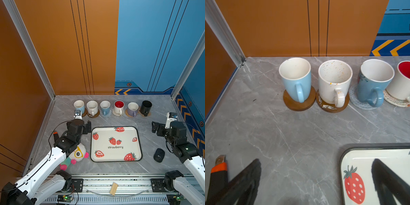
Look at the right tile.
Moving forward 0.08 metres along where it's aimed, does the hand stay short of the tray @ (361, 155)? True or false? true
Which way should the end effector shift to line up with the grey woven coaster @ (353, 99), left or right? right
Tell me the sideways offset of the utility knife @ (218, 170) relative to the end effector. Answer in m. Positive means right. -0.224
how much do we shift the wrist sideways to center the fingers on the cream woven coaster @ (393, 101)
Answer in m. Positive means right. +0.247
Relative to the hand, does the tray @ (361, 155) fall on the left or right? right
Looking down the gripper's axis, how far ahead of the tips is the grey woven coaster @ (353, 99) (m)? 0.273
